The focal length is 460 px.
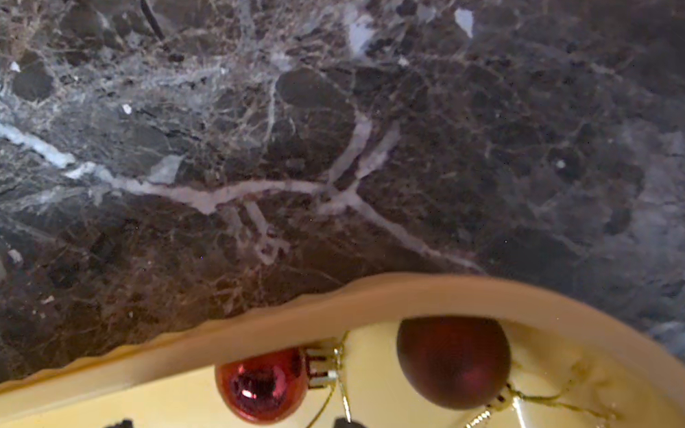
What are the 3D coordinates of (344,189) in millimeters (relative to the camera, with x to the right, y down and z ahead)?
(-1, -7, 151)

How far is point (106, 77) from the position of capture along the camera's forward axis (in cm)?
14.3

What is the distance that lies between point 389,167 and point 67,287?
0.117 m

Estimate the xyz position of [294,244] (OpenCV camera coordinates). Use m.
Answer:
(-0.017, 0.009, 0.151)

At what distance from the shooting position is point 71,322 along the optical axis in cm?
14.8

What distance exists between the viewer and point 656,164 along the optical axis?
0.155 meters

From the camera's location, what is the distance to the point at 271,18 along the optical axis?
0.478 feet

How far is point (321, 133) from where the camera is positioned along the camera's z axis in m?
0.149

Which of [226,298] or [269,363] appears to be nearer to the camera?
[269,363]

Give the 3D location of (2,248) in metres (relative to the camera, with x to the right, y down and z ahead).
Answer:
(-0.124, 0.013, 0.144)

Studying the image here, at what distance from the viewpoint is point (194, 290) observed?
14.9 cm

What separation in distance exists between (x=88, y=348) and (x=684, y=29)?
20.3 cm

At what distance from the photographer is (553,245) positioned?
0.155 metres

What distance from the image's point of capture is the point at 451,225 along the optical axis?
0.153 metres

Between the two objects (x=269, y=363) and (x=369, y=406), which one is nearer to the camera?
(x=269, y=363)

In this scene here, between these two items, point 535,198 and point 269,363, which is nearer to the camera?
point 269,363

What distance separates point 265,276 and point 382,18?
0.277 feet

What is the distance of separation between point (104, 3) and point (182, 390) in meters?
0.126

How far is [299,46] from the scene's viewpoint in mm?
147

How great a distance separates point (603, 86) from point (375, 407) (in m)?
0.109

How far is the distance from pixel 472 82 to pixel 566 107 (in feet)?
0.086
